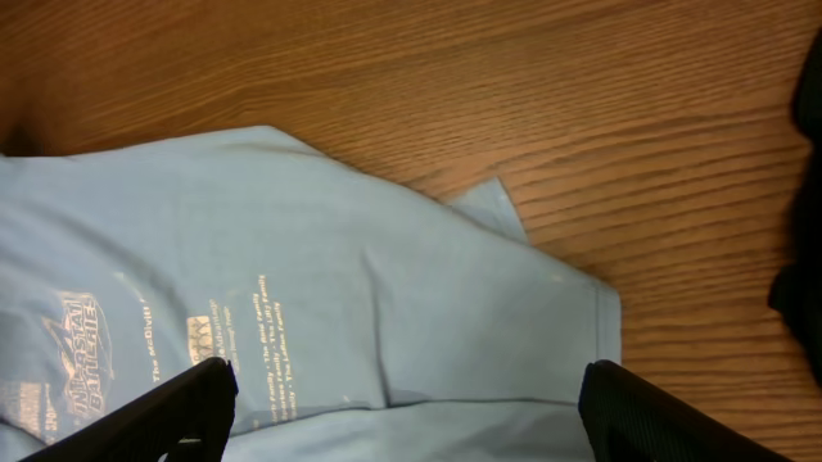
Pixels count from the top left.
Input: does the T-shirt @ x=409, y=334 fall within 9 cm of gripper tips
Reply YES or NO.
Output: NO.
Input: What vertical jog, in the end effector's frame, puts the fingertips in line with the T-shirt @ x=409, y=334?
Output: 12.1 cm down.
